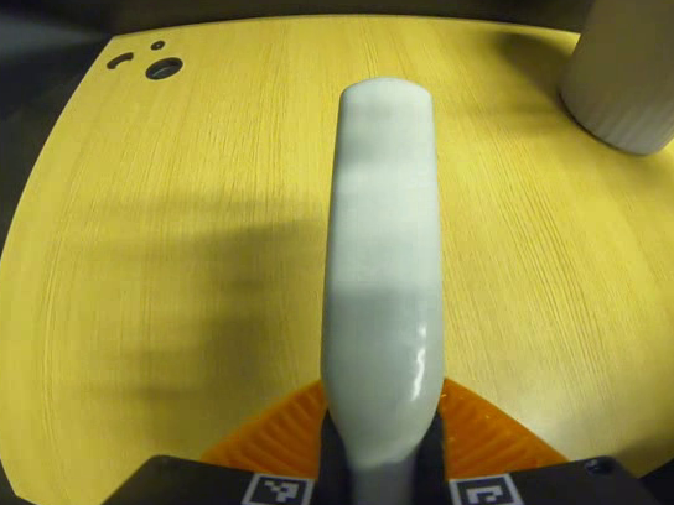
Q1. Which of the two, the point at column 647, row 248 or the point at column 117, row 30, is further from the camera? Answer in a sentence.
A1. Looking at the point at column 647, row 248 and the point at column 117, row 30, the one further back is the point at column 117, row 30.

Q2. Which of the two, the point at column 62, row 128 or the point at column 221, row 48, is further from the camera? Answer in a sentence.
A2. Looking at the point at column 62, row 128 and the point at column 221, row 48, the one further back is the point at column 221, row 48.

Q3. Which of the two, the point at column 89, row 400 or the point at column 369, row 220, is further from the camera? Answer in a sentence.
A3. Looking at the point at column 89, row 400 and the point at column 369, row 220, the one further back is the point at column 89, row 400.

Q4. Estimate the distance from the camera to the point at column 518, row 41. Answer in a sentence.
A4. The point at column 518, row 41 lies at roughly 510 millimeters from the camera.

